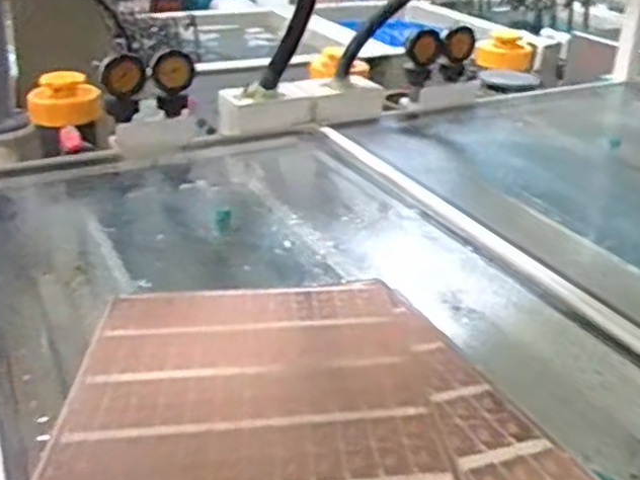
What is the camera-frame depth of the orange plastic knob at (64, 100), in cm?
142.9
